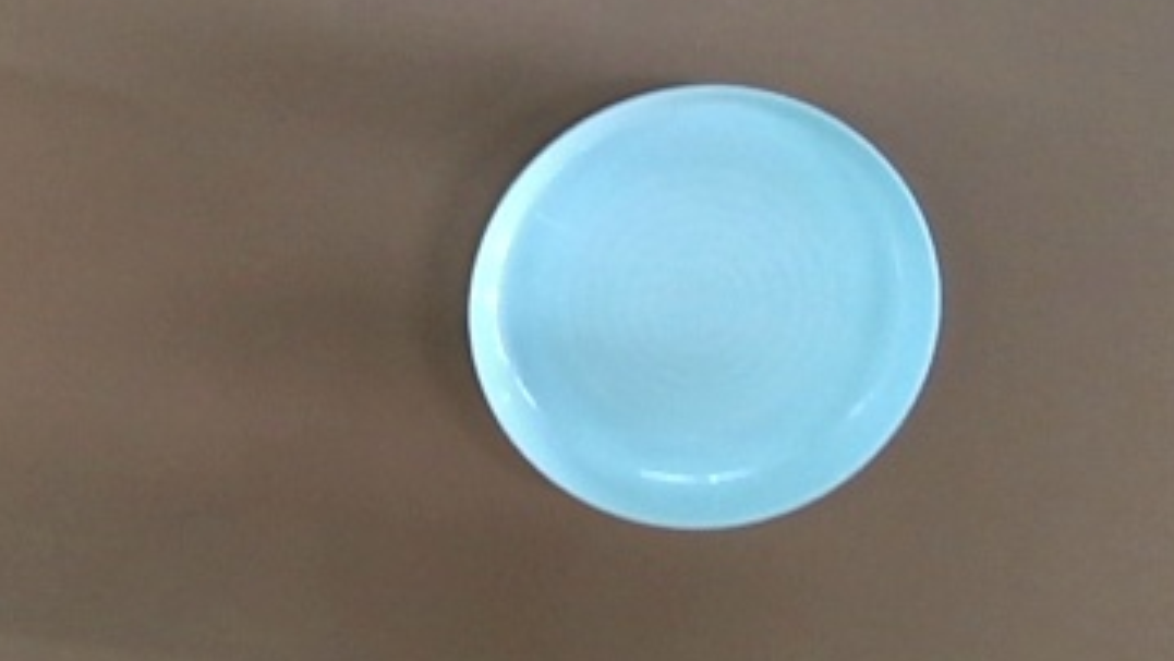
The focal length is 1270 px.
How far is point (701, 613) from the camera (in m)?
0.56
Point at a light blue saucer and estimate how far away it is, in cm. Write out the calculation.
Location: (707, 269)
Opposite edges: (542, 470), (868, 144)
Span in pixels = √((868 - 542)² + (470 - 144)²) = 461 px
Real span ≈ 18.5 cm
Distance = focal length × real span / span in pixels = 1270 × 18.5 / 461 = 51.0 cm
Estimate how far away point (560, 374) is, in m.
0.53
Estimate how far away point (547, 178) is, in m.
0.49
